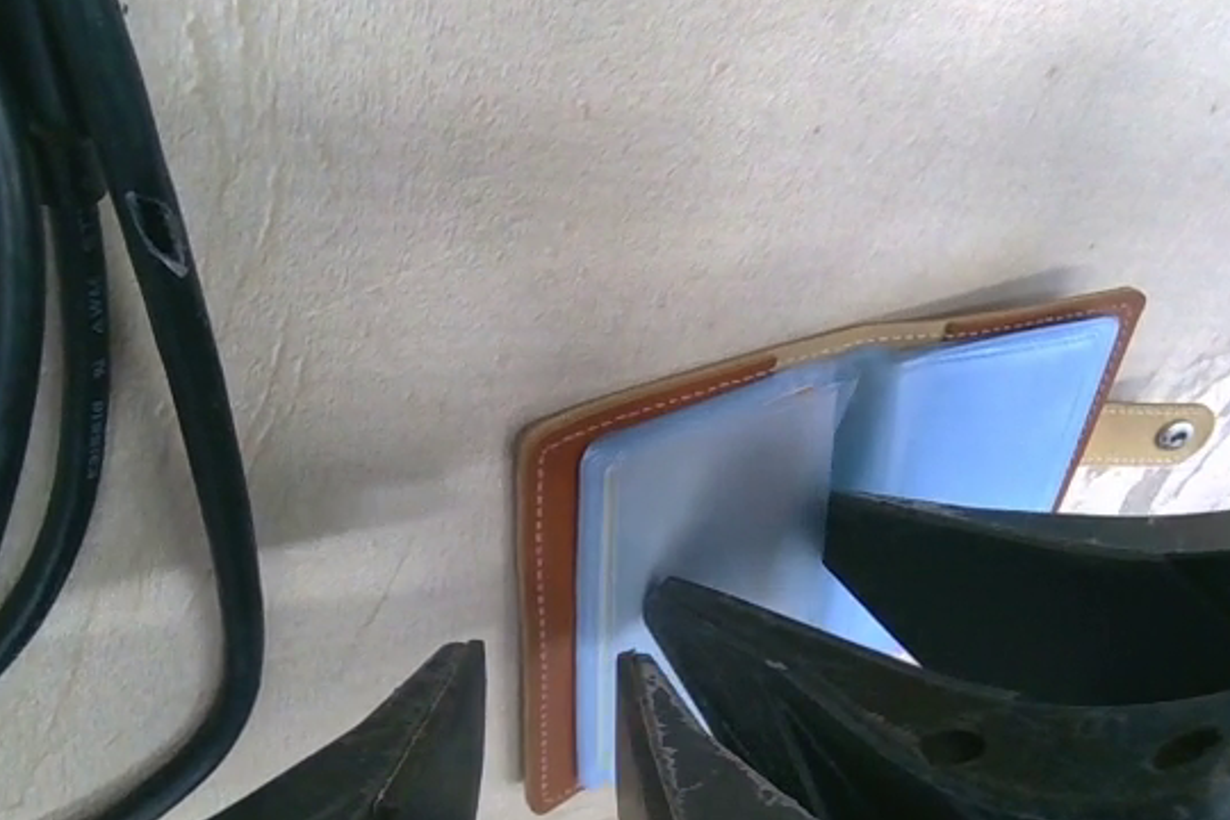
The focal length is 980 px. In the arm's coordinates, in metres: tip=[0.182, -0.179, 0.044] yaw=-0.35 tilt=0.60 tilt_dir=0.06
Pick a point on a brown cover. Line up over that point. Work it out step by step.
Brown cover: pixel (554, 440)
Where the gripper would land: (441, 536)
Error right in the picture ≈ 0.021 m
Error up in the picture ≈ 0.016 m
Picture right, in the arm's axes = (cos(yaw), sin(yaw)) = (cos(-0.35), sin(-0.35)) = (0.939, -0.343)
Picture up, in the arm's axes = (-sin(yaw), cos(yaw)) = (0.343, 0.939)
Move = error right × picture right + error up × picture up = 0.021 × (0.939, -0.343) + 0.016 × (0.343, 0.939) = (0.025, 0.008) m
Target = tip + move = (0.182, -0.179) + (0.025, 0.008) = (0.207, -0.171) m
Length of the move = √(0.025² + 0.008²) = 0.026 m
Already lined up (within 0.02 m)? 0.026 ≥ 0.02, so no
